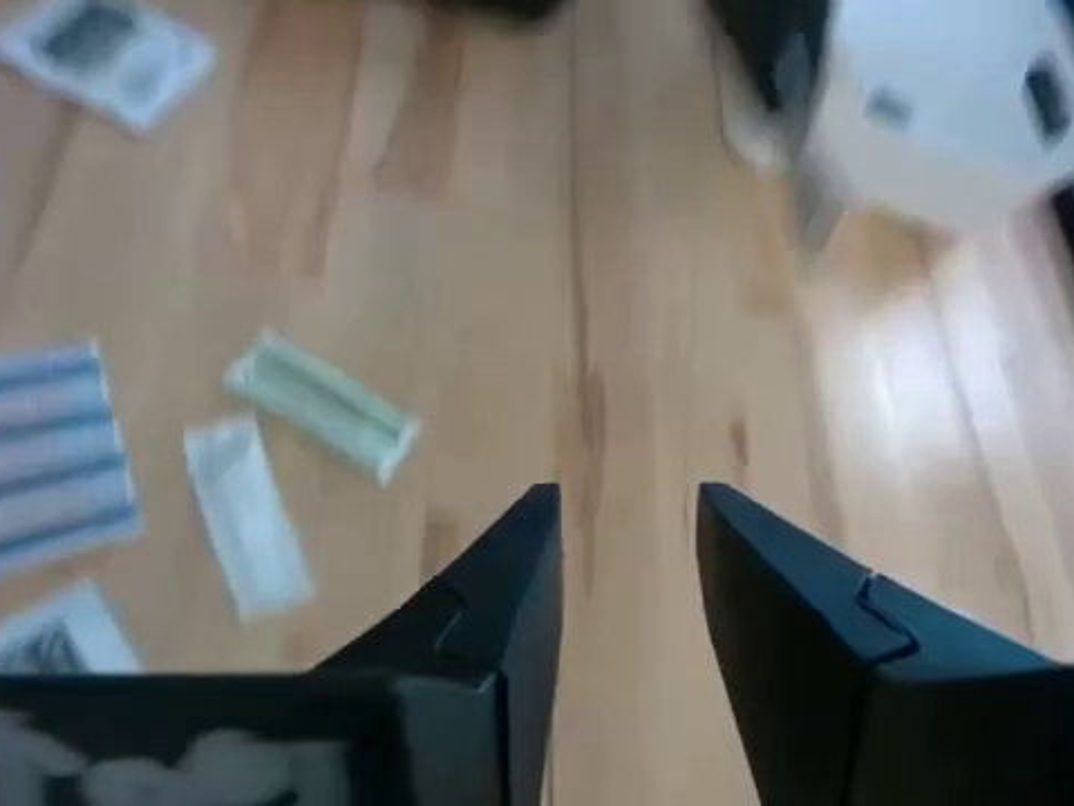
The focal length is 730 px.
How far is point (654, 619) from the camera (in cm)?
25.5
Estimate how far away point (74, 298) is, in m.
0.224
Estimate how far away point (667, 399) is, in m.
0.297
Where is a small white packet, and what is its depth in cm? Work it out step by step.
Pixel: (238, 500)
Endpoints: (213, 424), (279, 610)
Apparent span = √((279 - 213)² + (610 - 424)²) = 197 px
True span ≈ 6.1 cm
Distance from the camera = focal length · true span / apparent span = 730 · 6.1 / 197 = 22.6 cm
